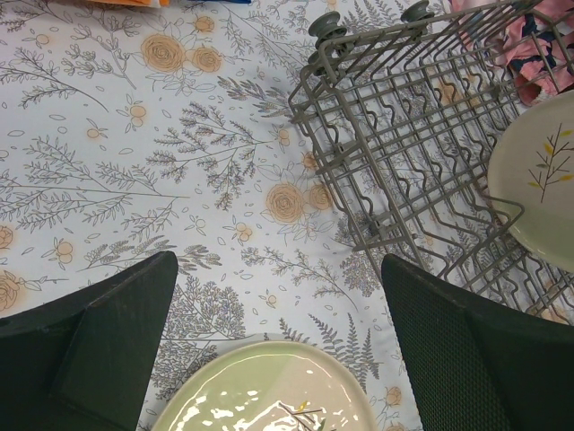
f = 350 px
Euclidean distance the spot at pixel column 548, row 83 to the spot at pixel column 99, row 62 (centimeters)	57
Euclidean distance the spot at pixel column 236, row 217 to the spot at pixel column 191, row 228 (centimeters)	4
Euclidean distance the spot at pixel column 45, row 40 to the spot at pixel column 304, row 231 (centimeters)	28
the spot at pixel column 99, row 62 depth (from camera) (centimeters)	30
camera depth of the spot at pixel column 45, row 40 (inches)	12
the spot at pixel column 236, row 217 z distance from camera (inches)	13
